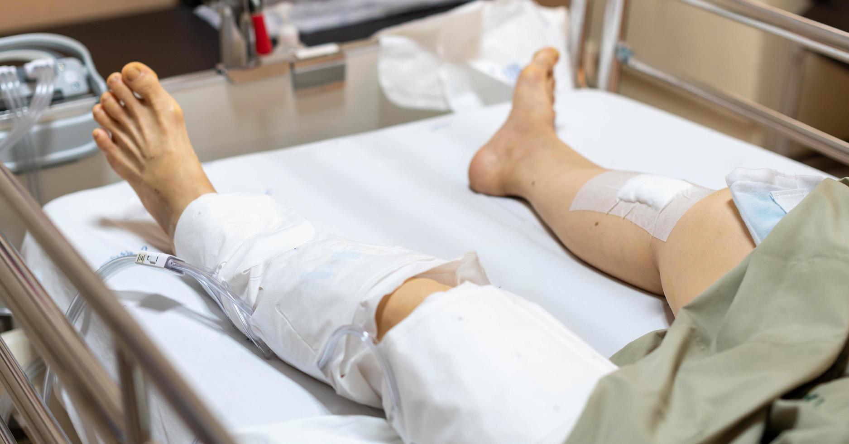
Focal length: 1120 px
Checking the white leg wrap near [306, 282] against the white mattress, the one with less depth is the white leg wrap.
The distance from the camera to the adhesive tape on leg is forty-seven inches.
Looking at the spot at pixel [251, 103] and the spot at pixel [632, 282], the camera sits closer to the spot at pixel [632, 282].
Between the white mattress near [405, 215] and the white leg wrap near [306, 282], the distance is twelve inches.
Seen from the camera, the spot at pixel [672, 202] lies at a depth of forty-six inches.
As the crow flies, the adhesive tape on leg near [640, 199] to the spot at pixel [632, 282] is four inches.
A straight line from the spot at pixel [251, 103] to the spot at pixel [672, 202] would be twenty-eight inches long.
